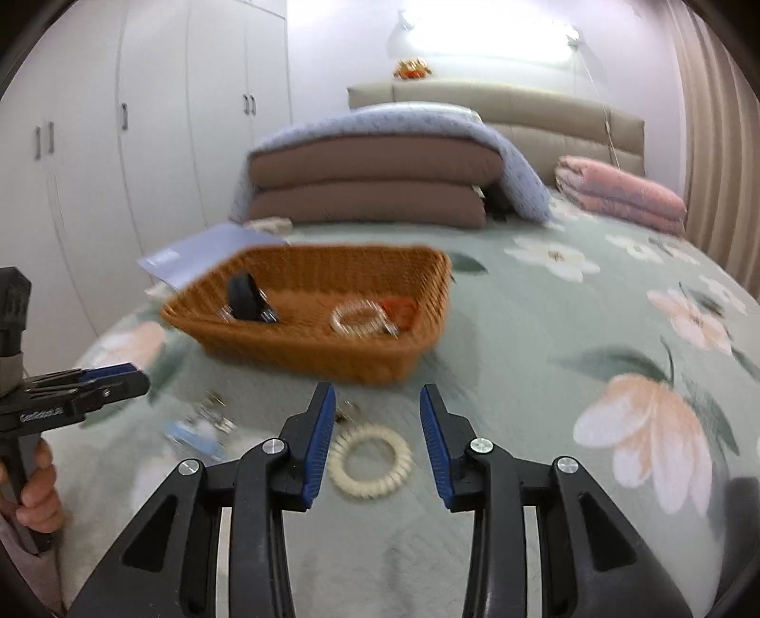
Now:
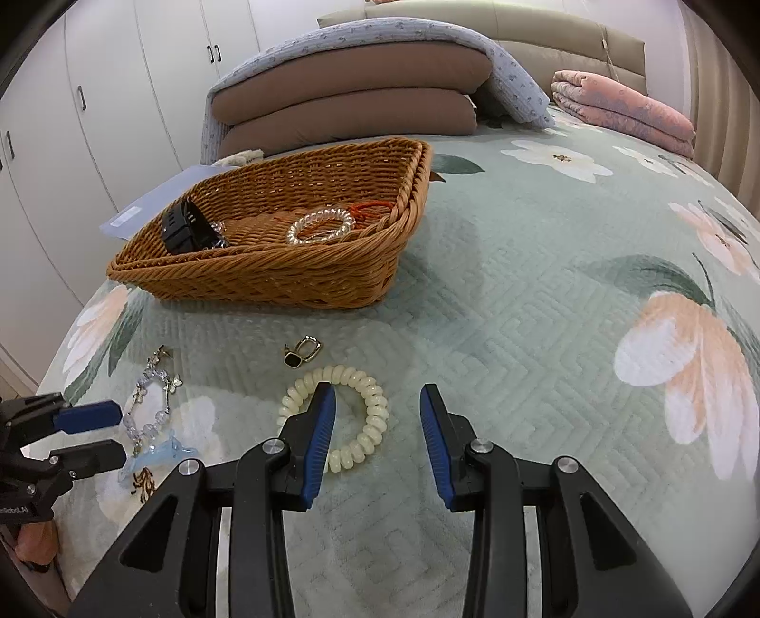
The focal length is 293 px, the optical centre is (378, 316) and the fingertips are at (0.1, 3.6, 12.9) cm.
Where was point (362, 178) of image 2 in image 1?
[390, 276]
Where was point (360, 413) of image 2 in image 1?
[390, 459]
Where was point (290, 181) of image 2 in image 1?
[328, 266]
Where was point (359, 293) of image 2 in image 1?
[390, 376]
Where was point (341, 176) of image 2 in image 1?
[373, 271]
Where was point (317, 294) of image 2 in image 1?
[357, 373]
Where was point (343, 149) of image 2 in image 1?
[378, 251]
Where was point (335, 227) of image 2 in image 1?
[369, 318]
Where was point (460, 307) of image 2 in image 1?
[461, 389]
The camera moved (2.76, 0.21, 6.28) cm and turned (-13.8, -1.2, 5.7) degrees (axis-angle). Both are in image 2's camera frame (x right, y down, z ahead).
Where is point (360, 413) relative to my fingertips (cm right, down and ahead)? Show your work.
Match in image 1: (390, 459)
Lens distortion: small
With the camera's turn undone = (390, 459) rotated by (13.8, 1.2, -5.7) degrees = (405, 378)
Disparity in x = 405 - 360 = 45 px
Pixels from centre = 405 - 378 = 27 px
Depth = (focal length * move right - pixels from centre * move ahead) / disparity = (293 * 2.76 - 27 * 6.28) / 45 = (808.68 - 169.56) / 45 = 639.12 / 45 = 14.2 cm
Right of the camera: about -0.9 cm
Down from the camera: about 4.9 cm
Offset = (right, down, depth) - fingertips = (-0.9, 4.9, 14.2) - (0.1, 3.6, 12.9) = (-1.0, 1.3, 1.3) cm
Is that point where the fingertips would close? maybe
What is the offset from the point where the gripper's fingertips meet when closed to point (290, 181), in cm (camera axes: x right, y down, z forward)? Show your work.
Match in image 1: (328, 266)
Lens distortion: too large to triangulate
Depth: about 27.2 cm
Right of the camera: about -9.2 cm
Down from the camera: about -14.1 cm
Offset = (right, down, depth) - fingertips = (-9.2, -14.1, 27.2) - (0.1, 3.6, 12.9) = (-9.3, -17.7, 14.3) cm
Is that point where the fingertips would close? no
